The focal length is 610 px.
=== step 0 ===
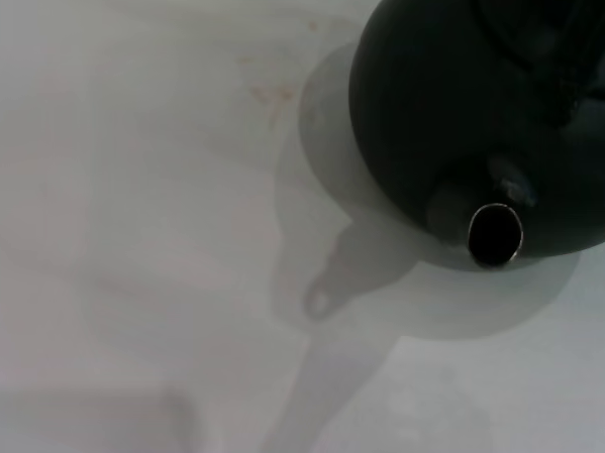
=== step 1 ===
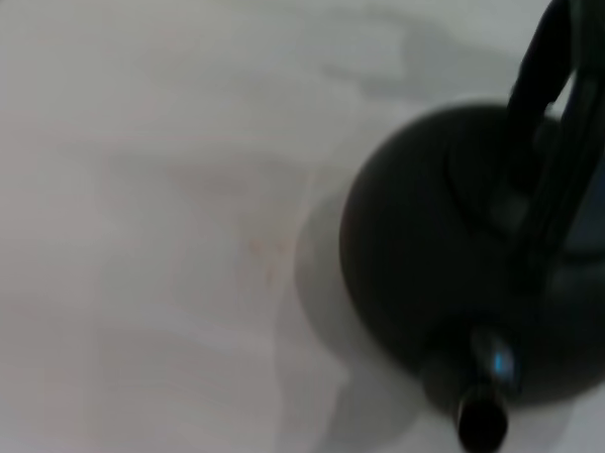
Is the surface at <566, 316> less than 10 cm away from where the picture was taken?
no
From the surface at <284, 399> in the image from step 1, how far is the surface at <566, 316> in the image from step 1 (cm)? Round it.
That's roughly 11 cm.
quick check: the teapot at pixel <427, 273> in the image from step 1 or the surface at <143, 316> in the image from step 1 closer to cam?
It looks like the teapot at pixel <427, 273> in the image from step 1 is nearer.
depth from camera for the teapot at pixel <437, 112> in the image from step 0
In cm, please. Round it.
Depth: 19 cm.
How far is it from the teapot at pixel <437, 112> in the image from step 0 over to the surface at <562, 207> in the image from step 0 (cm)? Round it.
5 cm or so.
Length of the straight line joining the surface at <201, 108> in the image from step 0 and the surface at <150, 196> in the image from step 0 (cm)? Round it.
Roughly 5 cm in a straight line.
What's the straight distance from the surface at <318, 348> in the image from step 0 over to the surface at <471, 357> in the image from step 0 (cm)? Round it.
Around 6 cm.
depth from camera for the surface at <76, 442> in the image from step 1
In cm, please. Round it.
I'd say 22 cm.
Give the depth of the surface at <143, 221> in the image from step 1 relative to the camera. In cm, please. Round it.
That's 28 cm.
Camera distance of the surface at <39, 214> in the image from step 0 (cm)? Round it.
Looks like 22 cm.
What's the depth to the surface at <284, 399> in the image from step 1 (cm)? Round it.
Estimated at 24 cm.
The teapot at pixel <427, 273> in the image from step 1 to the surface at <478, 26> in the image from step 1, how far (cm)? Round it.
About 26 cm, straight-line.
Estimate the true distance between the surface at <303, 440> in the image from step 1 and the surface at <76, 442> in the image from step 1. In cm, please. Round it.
Approximately 8 cm.
